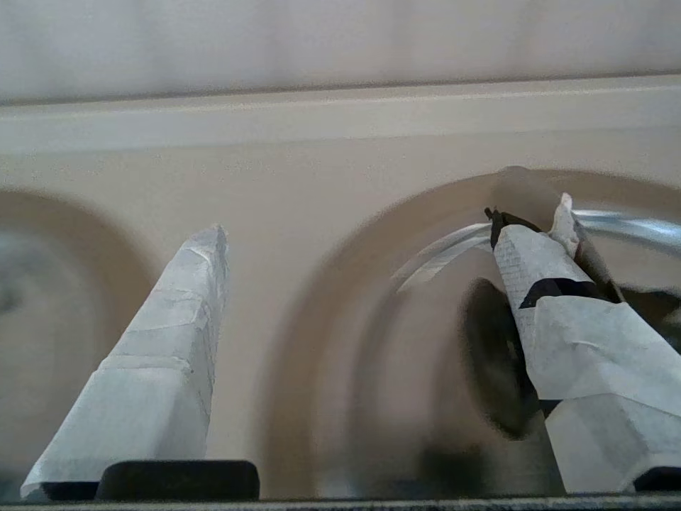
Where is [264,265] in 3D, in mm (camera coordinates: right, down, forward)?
(-36, 5, 218)

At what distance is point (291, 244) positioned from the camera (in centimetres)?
22.6

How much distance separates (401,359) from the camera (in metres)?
0.193

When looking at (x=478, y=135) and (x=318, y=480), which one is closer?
(x=318, y=480)

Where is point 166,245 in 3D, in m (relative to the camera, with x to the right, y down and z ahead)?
(-0.088, -0.005, 0.228)

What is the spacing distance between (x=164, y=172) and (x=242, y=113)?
6.0 centimetres

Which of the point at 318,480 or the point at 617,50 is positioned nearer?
the point at 318,480

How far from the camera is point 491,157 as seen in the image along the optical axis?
0.871ft

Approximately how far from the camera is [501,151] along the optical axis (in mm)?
268

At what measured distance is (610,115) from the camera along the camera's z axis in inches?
11.01

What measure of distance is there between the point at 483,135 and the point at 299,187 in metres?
0.117

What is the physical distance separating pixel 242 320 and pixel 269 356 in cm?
2.2

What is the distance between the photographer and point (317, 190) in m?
0.250

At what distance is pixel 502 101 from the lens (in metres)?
0.281

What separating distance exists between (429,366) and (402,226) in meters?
0.070

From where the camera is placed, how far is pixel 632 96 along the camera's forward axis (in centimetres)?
27.9

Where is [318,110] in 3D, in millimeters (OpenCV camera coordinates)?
(-14, -89, 279)

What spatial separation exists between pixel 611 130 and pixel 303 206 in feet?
0.629

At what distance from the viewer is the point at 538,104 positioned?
282 mm

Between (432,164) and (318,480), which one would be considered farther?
(432,164)

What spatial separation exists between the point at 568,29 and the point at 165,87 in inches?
10.31
